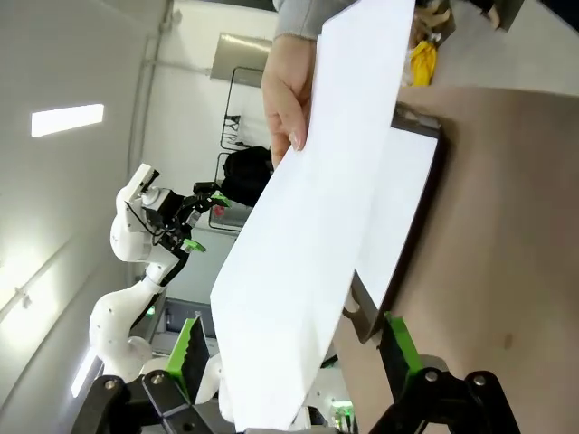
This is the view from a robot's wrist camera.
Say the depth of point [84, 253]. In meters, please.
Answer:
Its depth is about 2.905 m.
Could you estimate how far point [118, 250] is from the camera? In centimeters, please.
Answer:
64.2 cm, roughly.
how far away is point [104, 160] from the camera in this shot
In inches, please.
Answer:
Roughly 120.7 in from the viewpoint.
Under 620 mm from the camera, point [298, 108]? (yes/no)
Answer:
Yes.
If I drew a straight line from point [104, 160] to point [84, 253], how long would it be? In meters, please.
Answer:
Around 1.010 m.
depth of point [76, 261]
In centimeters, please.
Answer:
That's 274.8 cm.
